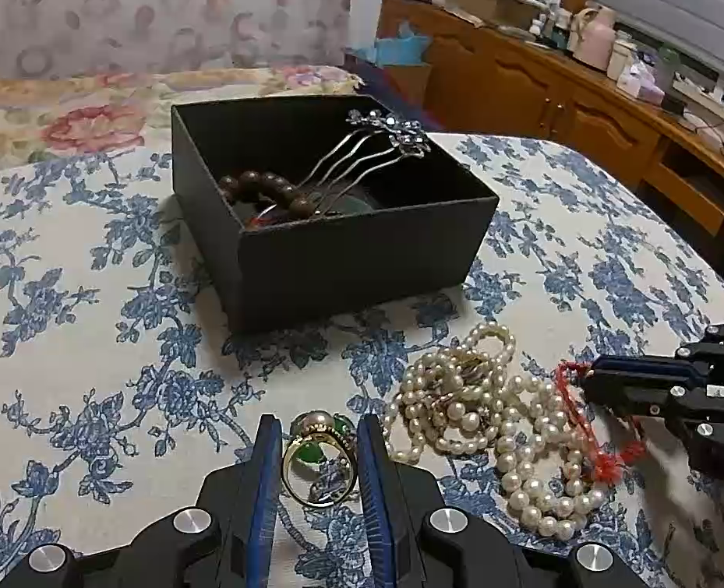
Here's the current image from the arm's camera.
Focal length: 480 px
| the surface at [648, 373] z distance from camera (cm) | 19.6 |
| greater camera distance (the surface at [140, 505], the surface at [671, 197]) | surface at [671, 197] |
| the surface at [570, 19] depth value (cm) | 156.1 |
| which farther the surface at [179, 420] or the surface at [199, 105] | surface at [199, 105] |
